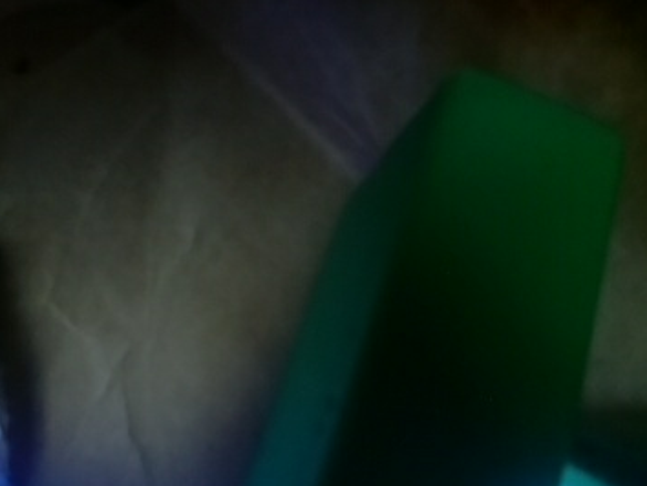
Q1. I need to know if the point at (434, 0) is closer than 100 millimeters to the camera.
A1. Yes

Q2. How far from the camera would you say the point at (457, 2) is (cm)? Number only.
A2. 6.6

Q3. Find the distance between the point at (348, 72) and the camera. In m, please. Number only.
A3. 0.068

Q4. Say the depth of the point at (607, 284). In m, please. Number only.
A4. 0.074

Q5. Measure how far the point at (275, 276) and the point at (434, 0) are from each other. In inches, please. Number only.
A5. 1.3

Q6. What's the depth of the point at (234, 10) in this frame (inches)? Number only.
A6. 2.6

